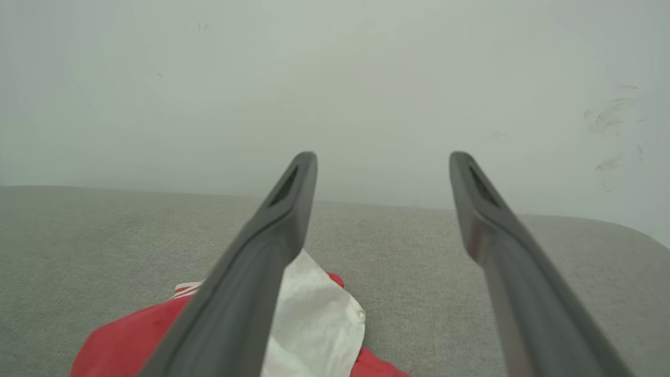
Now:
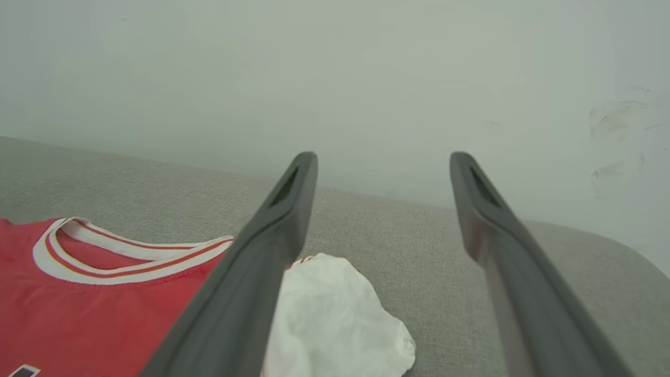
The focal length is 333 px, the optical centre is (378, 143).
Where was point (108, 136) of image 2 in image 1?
[150, 178]
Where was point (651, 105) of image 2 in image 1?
[639, 101]
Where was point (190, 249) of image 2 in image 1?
hidden
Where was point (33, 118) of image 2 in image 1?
[80, 169]
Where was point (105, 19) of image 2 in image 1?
[145, 74]
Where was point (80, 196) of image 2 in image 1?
[151, 227]
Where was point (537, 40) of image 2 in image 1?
[528, 54]
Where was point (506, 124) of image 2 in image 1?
[510, 131]
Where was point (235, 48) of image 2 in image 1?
[263, 88]
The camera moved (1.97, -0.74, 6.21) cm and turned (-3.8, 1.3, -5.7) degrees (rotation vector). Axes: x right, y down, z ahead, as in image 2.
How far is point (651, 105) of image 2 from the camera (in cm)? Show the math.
Match in image 1: (639, 101)
Lens distortion: too large to triangulate
Depth ≈ 51.5 cm
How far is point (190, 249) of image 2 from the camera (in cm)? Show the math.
Match in image 1: hidden, so can't triangulate
Depth ≈ 28.9 cm
